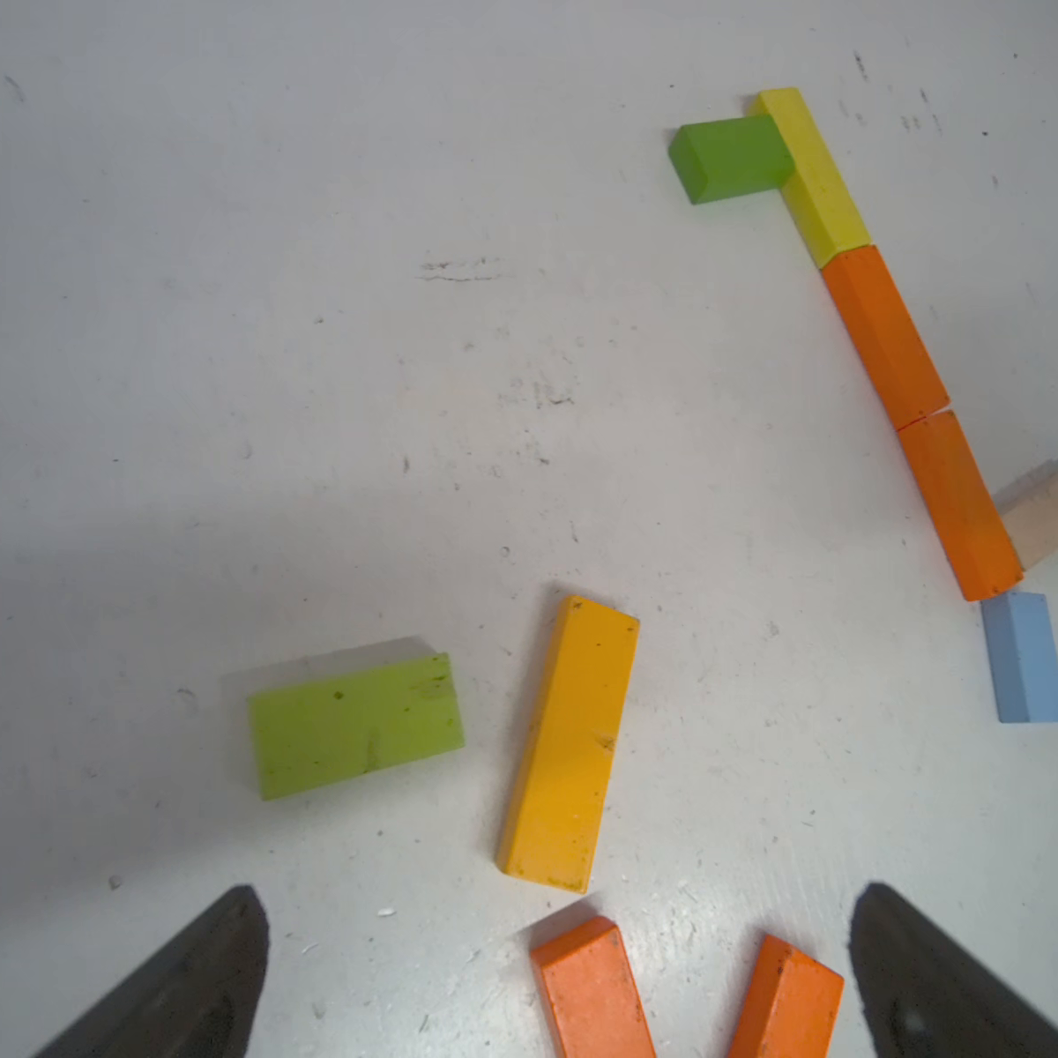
Weighing the lime green block near x=367, y=721 against the lime-green block near x=731, y=156 for camera distance, the nearer is the lime green block.
The overall length of the lime green block near x=367, y=721 works out to 6 centimetres.
The real-world distance between the lime green block near x=367, y=721 and the lime-green block near x=731, y=156 is approximately 29 centimetres.
